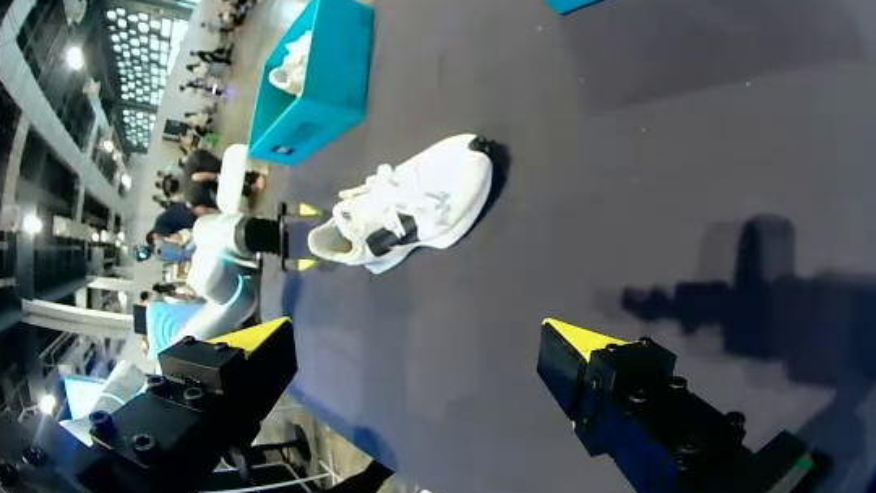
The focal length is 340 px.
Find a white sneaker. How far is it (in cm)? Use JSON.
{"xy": [425, 200], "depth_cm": 37.1}
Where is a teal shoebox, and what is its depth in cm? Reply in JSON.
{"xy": [292, 127], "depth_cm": 66.1}
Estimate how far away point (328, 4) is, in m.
0.617
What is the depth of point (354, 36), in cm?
65.4
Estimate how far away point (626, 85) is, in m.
0.286
